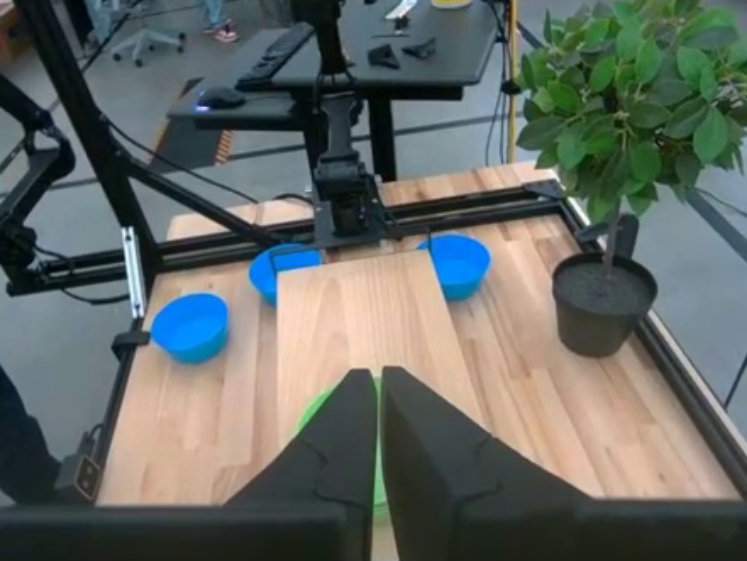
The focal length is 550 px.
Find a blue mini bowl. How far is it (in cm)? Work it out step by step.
Position in the image: (290, 256)
Edges: (256, 289), (304, 246)
Apparent span = sqrt((304 - 256)^2 + (289 - 246)^2) = 64 px
Actual span ≈ 10.9 cm
Depth = focal length * actual span / apparent span = 550 * 10.9 / 64 = 93.7 cm
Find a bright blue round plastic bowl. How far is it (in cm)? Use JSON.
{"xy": [188, 329], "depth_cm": 85.3}
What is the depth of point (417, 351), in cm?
58.4
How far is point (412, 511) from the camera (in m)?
0.080
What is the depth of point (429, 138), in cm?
279.9
